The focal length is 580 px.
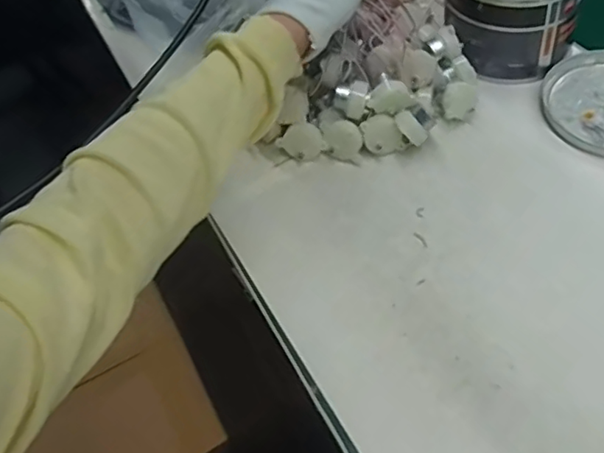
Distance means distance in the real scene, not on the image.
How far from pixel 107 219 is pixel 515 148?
0.313 metres

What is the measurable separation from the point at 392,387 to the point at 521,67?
1.006 ft

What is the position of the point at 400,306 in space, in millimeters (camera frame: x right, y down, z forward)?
(70, 54, 404)

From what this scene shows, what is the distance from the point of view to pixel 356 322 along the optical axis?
1.320 feet

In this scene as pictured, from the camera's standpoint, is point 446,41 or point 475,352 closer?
point 475,352

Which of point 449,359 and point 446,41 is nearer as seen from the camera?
point 449,359

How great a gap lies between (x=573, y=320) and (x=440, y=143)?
0.181 meters

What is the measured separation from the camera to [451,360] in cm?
37.6

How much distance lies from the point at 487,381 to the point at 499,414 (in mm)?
20

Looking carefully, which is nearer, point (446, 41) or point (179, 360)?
point (446, 41)

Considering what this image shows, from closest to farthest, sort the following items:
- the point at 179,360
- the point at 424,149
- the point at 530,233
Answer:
the point at 530,233, the point at 424,149, the point at 179,360

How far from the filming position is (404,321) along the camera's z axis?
397mm

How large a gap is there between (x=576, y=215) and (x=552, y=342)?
0.104 meters

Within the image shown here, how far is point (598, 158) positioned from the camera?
440 millimetres

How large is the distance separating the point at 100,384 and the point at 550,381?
0.483 meters

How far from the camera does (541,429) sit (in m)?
0.340

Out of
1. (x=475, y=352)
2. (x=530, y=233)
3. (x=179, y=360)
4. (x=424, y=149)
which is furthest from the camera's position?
(x=179, y=360)

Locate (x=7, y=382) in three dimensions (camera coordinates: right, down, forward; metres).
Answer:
(-0.119, 0.063, 0.280)

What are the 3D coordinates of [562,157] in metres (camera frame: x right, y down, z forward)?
(0.216, -0.056, 0.448)

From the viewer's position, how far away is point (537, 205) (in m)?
0.427

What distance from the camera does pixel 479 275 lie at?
1.328 ft

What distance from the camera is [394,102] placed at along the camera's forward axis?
465 mm

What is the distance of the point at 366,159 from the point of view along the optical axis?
0.479 meters
